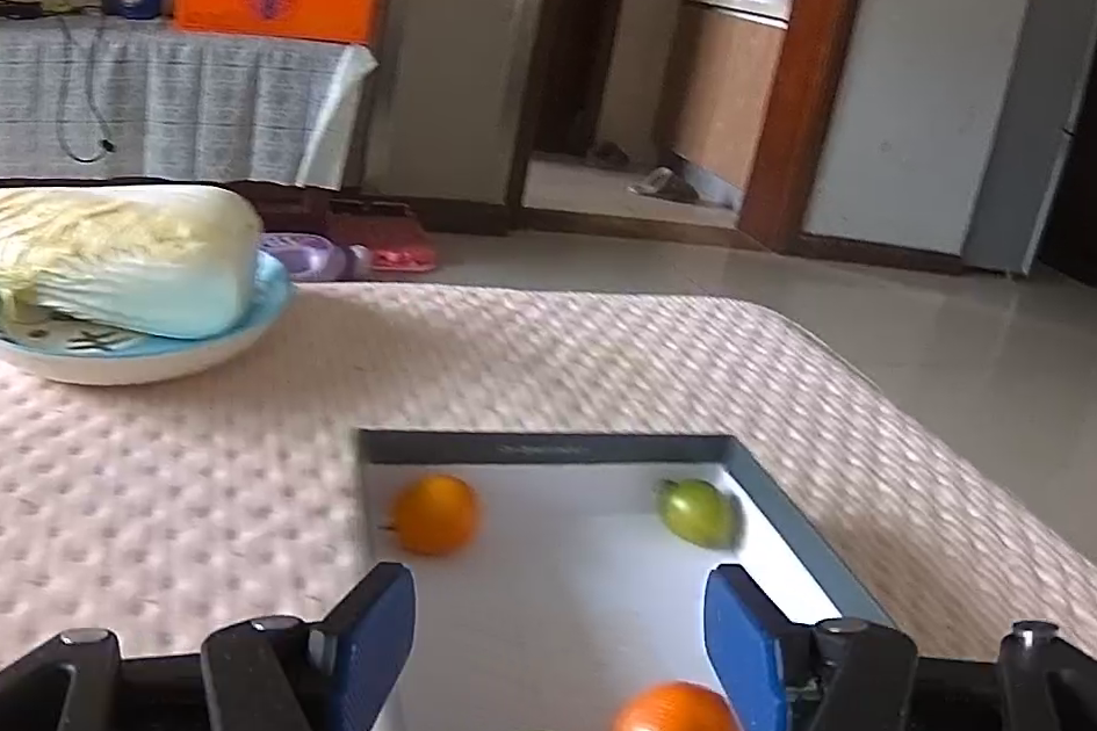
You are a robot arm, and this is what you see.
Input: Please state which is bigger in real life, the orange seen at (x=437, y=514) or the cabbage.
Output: cabbage
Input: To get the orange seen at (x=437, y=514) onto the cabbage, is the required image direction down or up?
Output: up
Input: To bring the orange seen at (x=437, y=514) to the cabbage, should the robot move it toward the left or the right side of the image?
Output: left
